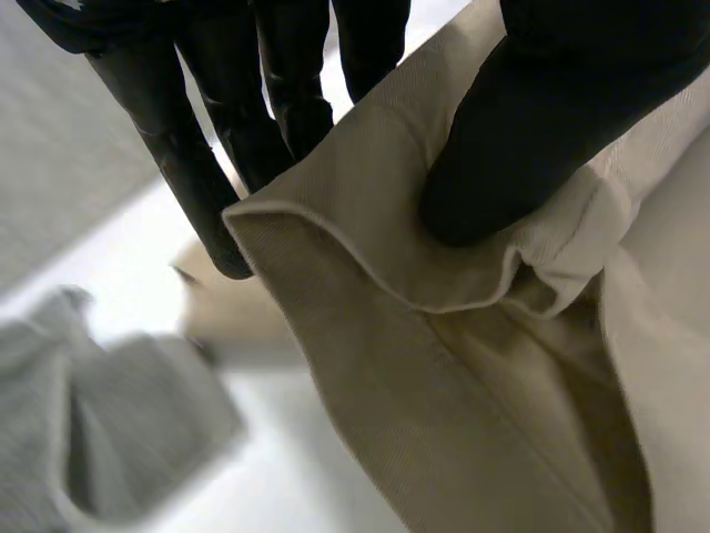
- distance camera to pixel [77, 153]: 58.1cm
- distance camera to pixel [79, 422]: 25.1cm
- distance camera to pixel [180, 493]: 21.1cm
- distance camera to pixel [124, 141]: 61.1cm
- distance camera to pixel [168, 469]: 22.2cm
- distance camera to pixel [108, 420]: 24.9cm
